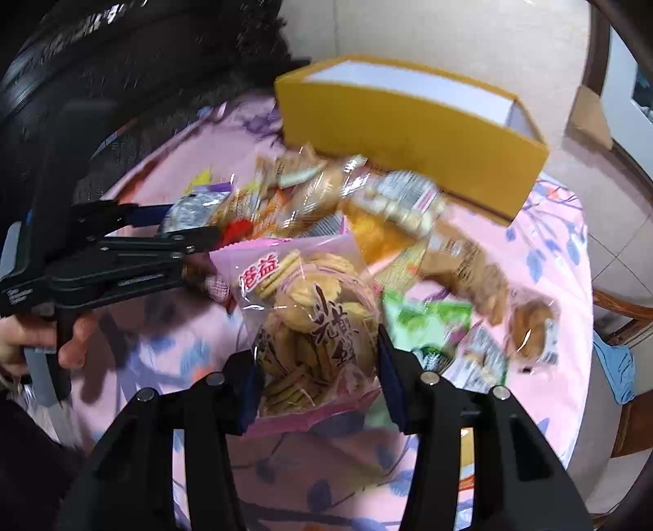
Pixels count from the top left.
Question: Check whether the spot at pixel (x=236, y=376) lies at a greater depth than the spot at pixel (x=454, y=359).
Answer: No.

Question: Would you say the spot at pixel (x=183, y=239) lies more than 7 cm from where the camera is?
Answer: Yes.

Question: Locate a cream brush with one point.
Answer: I can't tell, because I don't see any cream brush.

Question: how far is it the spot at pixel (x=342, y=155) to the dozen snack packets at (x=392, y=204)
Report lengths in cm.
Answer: approx 12.8 cm

